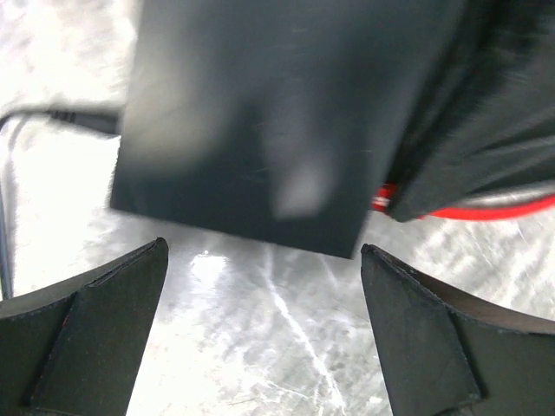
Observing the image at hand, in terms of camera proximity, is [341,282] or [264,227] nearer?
[264,227]

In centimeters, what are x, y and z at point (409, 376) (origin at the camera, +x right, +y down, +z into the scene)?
(3.7, 4.7, 9.4)

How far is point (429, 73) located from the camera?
0.396 feet

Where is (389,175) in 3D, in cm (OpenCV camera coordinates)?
(5.0, -1.5, 14.8)

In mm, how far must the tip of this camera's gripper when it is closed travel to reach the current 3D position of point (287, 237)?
16

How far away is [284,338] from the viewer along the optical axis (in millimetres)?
185

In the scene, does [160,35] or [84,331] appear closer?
[84,331]

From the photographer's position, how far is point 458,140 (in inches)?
4.54

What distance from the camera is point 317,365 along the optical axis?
0.195 meters

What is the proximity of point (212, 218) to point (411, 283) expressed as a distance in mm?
75

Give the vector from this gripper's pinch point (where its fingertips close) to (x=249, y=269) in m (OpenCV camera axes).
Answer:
(-0.007, 0.011, 0.018)

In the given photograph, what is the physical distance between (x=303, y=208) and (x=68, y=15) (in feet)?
0.370

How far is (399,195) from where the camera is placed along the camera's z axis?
0.463 feet

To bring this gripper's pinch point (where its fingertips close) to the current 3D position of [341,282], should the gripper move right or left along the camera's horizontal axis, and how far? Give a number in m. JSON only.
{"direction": "right", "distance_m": 0.040}

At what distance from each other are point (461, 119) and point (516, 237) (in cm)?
11.6

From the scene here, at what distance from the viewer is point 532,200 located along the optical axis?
6.96 inches

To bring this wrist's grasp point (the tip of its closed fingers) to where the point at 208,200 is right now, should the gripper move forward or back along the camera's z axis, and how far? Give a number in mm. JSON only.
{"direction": "back", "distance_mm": 19}

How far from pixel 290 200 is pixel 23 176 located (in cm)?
11.0

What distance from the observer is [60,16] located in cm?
12.2

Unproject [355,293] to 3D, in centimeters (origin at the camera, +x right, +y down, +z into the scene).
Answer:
(4.3, 4.5, 18.2)

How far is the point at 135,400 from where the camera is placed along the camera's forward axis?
7.22 inches

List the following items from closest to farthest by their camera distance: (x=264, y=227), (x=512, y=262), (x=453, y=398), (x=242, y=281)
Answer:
1. (x=453, y=398)
2. (x=264, y=227)
3. (x=242, y=281)
4. (x=512, y=262)

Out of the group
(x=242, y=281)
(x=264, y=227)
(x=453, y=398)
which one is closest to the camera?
(x=453, y=398)

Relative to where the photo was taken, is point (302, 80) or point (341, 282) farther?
point (341, 282)

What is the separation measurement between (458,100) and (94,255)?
0.522ft

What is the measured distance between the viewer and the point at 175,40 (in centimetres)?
10.9

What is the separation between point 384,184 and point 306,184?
0.137 feet
